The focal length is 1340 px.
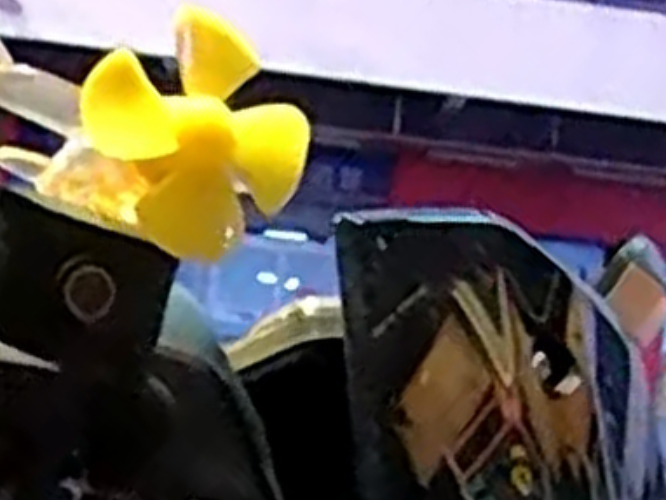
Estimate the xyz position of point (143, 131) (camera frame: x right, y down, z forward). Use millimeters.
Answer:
(-41, -25, 291)

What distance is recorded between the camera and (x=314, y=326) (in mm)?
404

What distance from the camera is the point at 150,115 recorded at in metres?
0.291

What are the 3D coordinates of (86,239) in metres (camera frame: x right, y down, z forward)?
(-0.056, -0.002, 0.306)

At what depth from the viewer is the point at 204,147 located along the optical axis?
29.4cm

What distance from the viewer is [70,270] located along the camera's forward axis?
0.987ft

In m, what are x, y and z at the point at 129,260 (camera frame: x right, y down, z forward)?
(-0.047, 0.002, 0.312)

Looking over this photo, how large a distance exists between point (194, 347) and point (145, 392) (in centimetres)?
3.4

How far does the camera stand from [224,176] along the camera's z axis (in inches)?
11.69

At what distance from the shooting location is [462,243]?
40.0cm

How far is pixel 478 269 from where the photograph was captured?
40.2 cm

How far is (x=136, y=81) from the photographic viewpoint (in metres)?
0.291

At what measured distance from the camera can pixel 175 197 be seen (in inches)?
11.82
